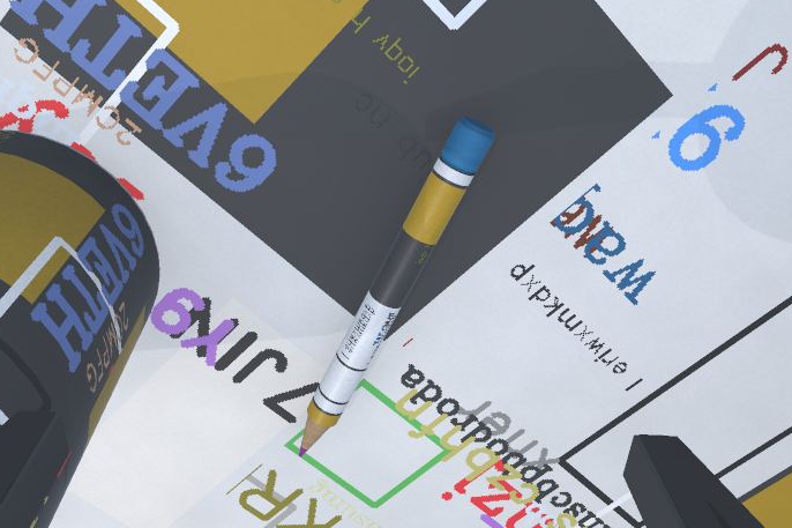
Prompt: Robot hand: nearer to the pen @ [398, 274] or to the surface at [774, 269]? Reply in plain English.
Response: The pen @ [398, 274].

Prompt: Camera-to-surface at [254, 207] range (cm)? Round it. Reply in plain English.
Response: About 17 cm.

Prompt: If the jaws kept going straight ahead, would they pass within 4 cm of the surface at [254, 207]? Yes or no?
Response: yes

